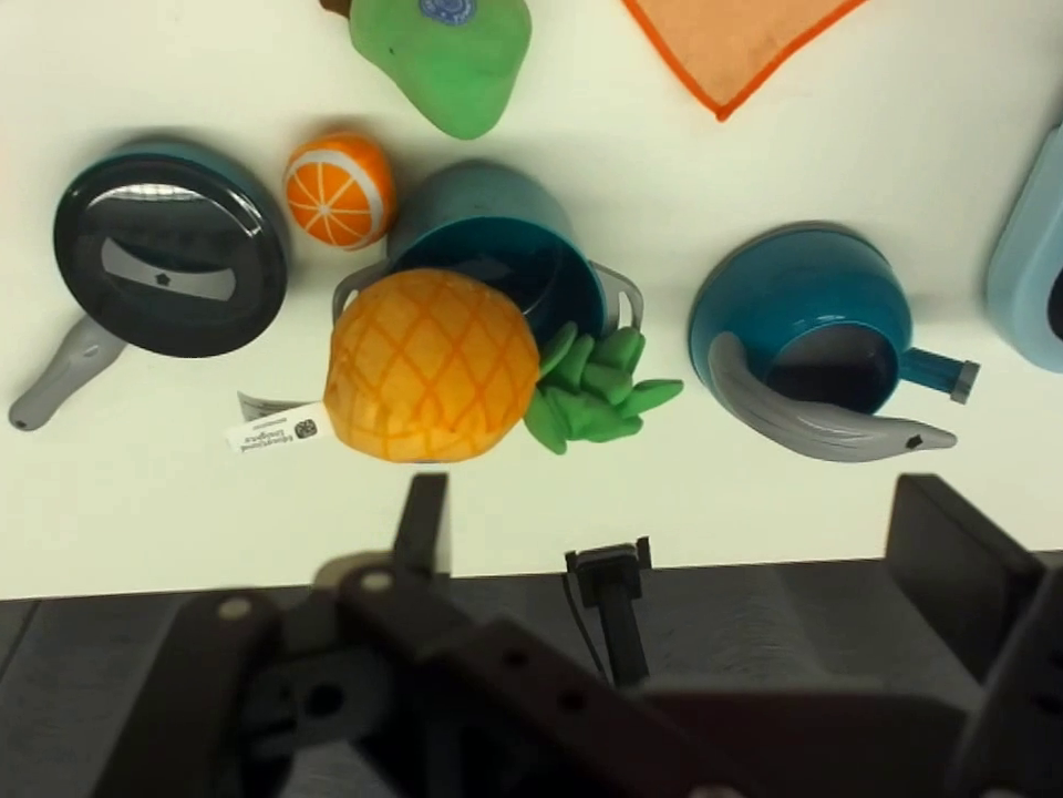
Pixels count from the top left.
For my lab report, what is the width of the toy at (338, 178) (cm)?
Roughly 5.2 cm.
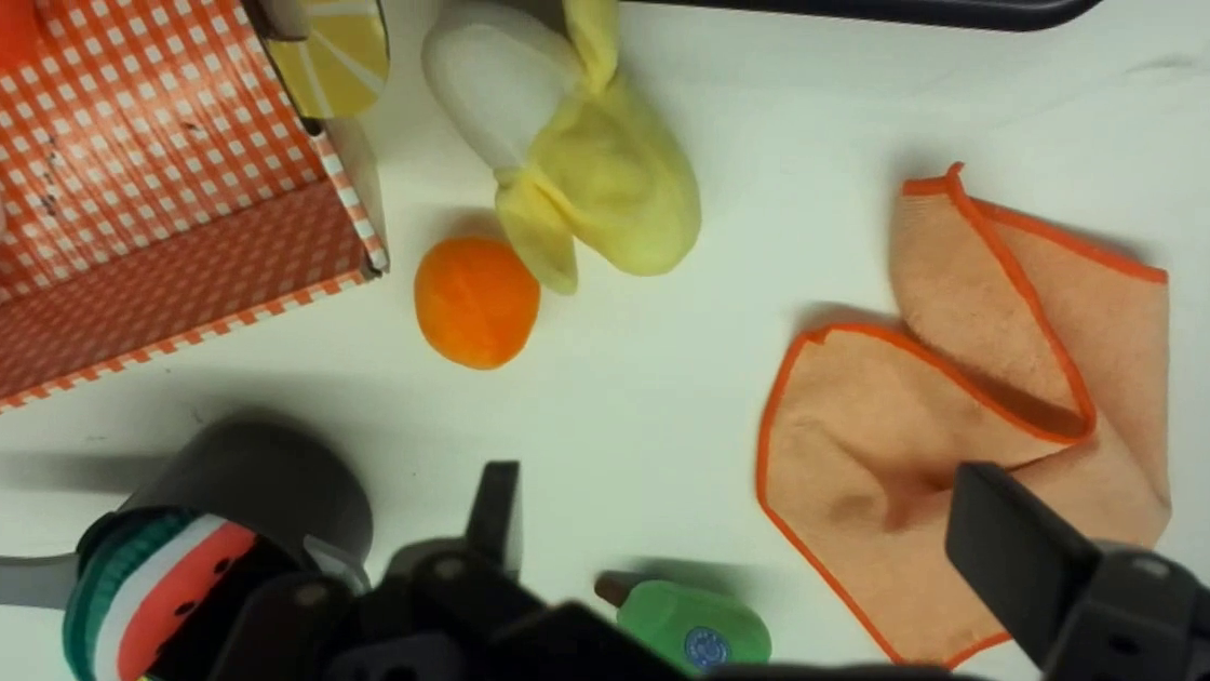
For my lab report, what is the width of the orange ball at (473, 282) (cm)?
Roughly 5.2 cm.
